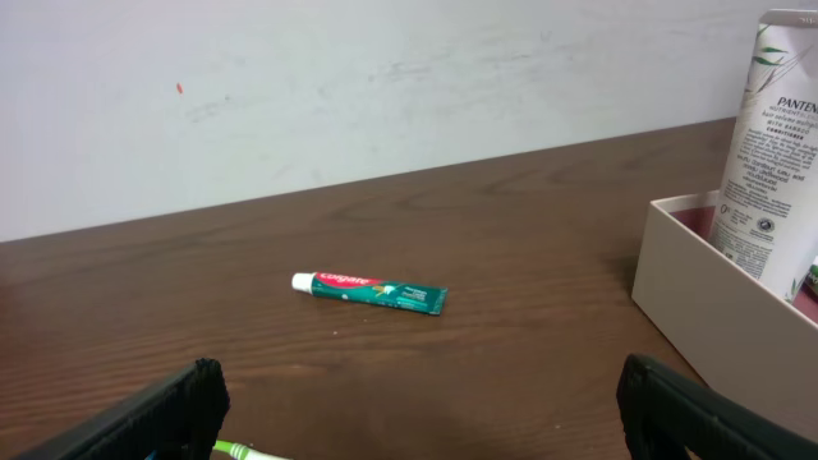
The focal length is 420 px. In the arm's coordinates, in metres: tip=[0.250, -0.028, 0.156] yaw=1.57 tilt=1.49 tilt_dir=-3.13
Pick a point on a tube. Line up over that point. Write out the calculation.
Tube: pixel (401, 295)
Going straight down, the gripper lands: below the image
Error right in the image: about -0.026 m
Error up in the image: about 0.221 m
Image right, in the arm's axes = (cos(yaw), sin(yaw)) = (cos(1.57), sin(1.57)) = (0.001, 1.000)
Image up, in the arm's axes = (-sin(yaw), cos(yaw)) = (-1.000, 0.001)
Move = error right * image right + error up * image up = -0.026 * (0.001, 1.000) + 0.221 * (-1.000, 0.001) = (-0.221, -0.026) m
New position = tip + move = (0.250, -0.028) + (-0.221, -0.026) = (0.029, -0.054) m
Distance to move = sqrt((-0.221)^2 + (-0.026)^2) = 0.223 m
Lined up already (within 0.02 m)? 0.223 >= 0.02, so no
